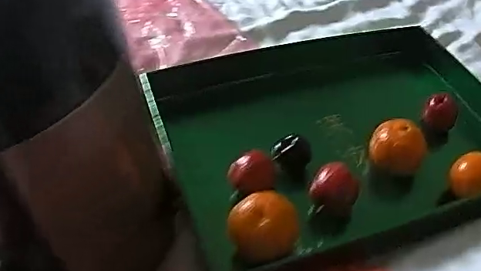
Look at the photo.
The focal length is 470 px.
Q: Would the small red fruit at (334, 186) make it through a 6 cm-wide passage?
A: Yes.
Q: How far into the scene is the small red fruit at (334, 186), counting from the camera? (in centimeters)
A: 32.7
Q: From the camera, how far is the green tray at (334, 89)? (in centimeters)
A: 44.1
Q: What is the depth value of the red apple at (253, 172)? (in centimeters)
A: 33.6
